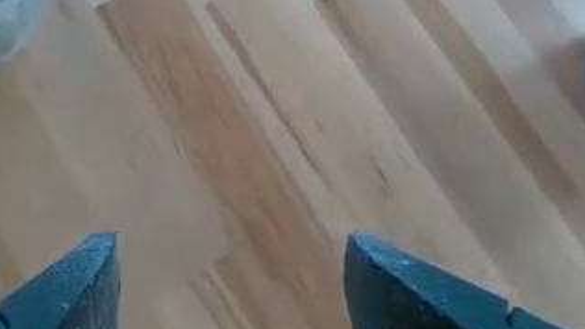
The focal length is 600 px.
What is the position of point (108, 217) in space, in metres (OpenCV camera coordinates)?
(-0.072, 0.021, 0.226)

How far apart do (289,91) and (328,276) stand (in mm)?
81

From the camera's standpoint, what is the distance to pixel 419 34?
29.8 cm

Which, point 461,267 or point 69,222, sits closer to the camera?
point 69,222

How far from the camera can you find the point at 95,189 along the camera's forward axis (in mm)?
226

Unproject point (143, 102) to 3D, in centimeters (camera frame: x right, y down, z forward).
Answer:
(-6.2, -2.6, 24.2)

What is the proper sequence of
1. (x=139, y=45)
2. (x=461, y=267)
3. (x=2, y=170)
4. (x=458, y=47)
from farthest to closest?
(x=458, y=47) > (x=461, y=267) > (x=139, y=45) > (x=2, y=170)

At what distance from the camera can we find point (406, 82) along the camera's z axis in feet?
0.946

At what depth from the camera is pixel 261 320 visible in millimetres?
237

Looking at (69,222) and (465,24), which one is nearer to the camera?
(69,222)

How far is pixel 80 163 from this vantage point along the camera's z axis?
0.227 m

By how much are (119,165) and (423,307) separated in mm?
174

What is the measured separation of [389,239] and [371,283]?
171 mm

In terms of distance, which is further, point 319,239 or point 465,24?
point 465,24

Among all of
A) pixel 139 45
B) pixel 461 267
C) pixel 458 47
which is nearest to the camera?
pixel 139 45

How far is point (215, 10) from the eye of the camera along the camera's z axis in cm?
26.5

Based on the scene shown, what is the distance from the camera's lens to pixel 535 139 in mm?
304

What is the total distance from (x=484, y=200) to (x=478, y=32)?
0.084 m

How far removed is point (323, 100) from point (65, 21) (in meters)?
0.117

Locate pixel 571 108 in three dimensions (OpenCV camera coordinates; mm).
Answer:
(131, -28, 316)

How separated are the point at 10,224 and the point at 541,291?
0.226 m

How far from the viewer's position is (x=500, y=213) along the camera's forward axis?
287 millimetres

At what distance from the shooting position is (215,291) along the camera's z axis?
0.234 metres
